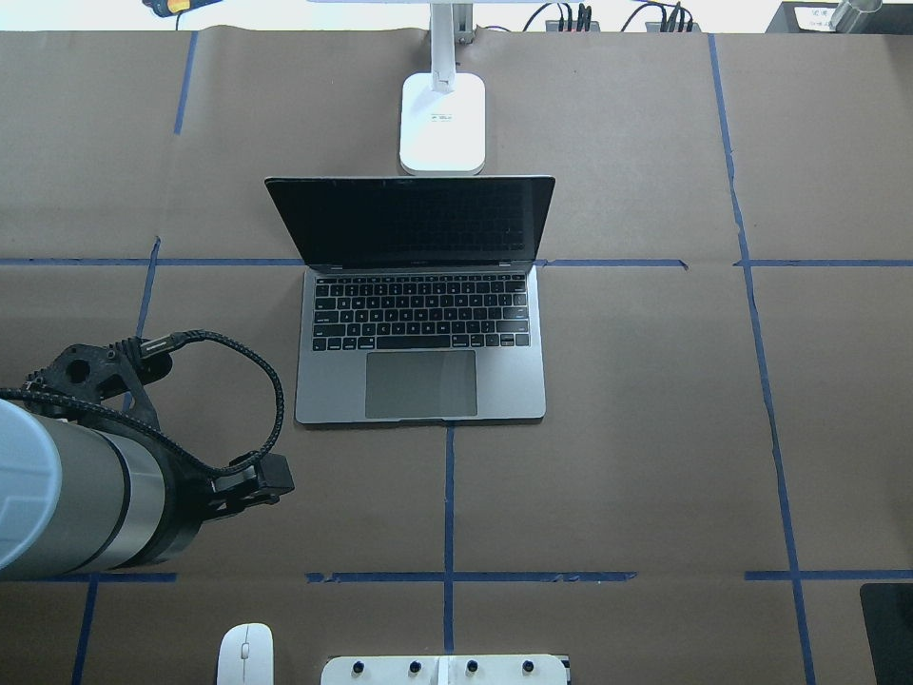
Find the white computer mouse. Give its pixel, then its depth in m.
(246, 650), 0.707 m
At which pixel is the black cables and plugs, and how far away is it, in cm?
(674, 19), 113.2 cm
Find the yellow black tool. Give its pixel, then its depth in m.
(165, 9), 1.192 m
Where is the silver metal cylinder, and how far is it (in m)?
(847, 13), 1.077 m
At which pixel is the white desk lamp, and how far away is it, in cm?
(442, 110), 96.1 cm
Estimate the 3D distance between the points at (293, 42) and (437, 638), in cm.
87.8
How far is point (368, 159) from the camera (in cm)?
95.4
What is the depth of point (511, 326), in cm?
85.7
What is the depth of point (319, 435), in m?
0.814
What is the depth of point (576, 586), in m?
0.757
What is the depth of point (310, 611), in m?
0.742
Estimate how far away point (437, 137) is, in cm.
93.7
